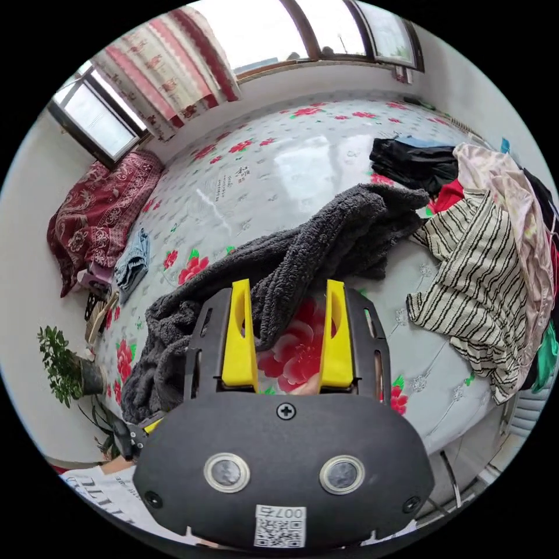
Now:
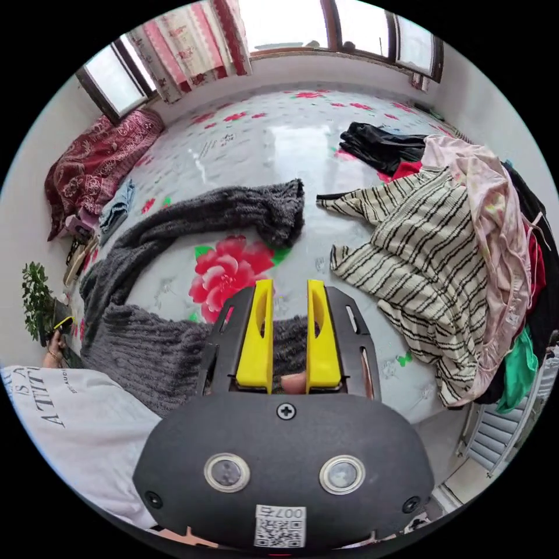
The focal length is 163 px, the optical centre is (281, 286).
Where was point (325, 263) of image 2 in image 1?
[403, 313]
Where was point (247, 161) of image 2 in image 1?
[279, 199]
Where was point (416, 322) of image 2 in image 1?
[479, 349]
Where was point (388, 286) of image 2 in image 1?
[459, 325]
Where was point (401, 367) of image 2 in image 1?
[467, 387]
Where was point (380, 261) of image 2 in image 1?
[449, 301]
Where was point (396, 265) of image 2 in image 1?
[463, 303]
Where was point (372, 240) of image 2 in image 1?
[440, 280]
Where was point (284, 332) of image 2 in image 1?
hidden
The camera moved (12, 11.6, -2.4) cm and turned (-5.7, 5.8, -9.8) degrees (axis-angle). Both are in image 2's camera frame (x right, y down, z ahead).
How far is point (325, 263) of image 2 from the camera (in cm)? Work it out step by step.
Match in image 1: (403, 313)
Lens distortion: too large to triangulate
Depth: about 33.6 cm
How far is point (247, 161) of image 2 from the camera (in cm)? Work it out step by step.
Match in image 1: (279, 199)
Lens distortion: too large to triangulate
Depth: about 48.3 cm
